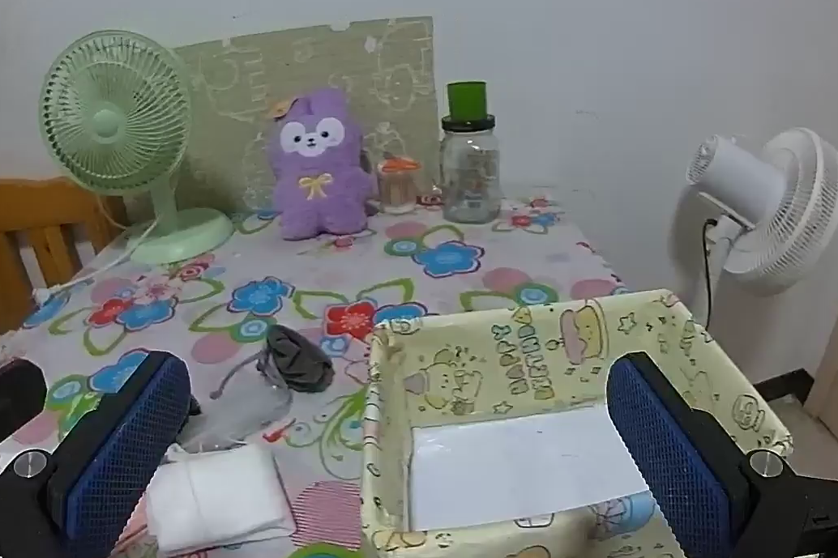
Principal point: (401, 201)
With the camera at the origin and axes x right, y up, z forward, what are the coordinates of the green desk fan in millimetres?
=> (-341, 143, 524)
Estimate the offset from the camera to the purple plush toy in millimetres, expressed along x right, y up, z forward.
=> (-116, 87, 678)
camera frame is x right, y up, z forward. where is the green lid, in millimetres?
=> (89, 149, 631)
